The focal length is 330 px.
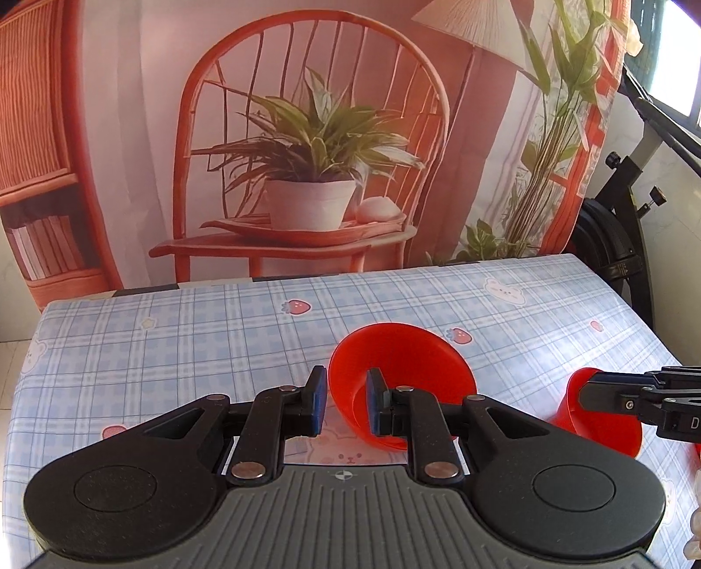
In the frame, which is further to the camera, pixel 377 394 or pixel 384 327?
pixel 384 327

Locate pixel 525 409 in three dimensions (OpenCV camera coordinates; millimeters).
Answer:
(186, 117, 285)

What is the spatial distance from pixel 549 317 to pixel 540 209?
0.397m

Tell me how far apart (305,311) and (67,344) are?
275mm

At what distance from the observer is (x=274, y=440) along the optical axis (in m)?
0.070

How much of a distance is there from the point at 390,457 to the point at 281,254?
0.386 metres

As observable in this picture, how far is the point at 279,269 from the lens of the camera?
558mm

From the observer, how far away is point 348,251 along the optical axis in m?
0.574

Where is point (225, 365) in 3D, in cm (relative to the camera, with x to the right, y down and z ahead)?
(-10.8, 6.4, 28.2)

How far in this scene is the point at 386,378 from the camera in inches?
10.97

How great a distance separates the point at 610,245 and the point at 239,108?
966mm

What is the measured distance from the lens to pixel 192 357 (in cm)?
28.1

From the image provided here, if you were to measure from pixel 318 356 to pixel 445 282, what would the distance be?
0.721 feet

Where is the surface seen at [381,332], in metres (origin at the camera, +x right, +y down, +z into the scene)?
(0.032, 0.031, 0.274)

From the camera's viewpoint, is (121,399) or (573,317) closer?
(121,399)

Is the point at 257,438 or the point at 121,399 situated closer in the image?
the point at 257,438

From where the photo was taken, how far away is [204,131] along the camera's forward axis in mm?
362

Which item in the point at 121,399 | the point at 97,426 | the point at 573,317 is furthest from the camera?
the point at 573,317

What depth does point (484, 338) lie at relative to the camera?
35.7 centimetres

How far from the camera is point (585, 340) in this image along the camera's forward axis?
1.239 feet

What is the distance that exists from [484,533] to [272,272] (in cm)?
54.5

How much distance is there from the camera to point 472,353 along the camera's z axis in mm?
337

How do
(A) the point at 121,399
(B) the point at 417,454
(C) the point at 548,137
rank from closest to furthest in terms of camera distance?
(B) the point at 417,454
(A) the point at 121,399
(C) the point at 548,137
